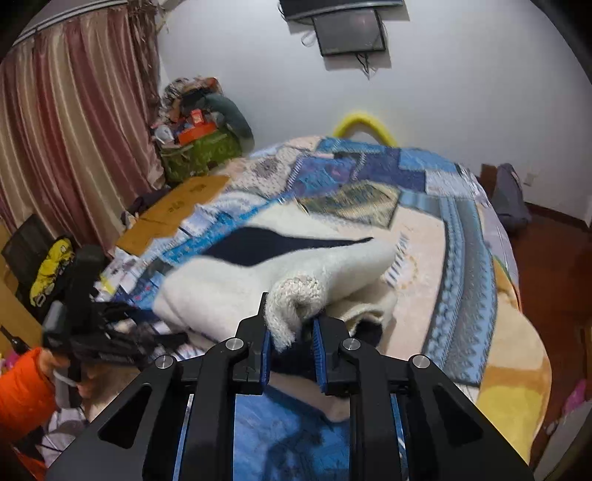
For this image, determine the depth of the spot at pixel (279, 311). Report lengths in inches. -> 3.9 inches.
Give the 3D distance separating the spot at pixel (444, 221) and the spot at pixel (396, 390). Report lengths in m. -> 0.365 meters.
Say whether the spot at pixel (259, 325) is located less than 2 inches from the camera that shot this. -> Nope.
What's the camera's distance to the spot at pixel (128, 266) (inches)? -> 22.8 inches.
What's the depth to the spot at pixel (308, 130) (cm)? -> 146.9 centimeters.
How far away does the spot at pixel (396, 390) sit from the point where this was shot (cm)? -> 6.3 centimeters.
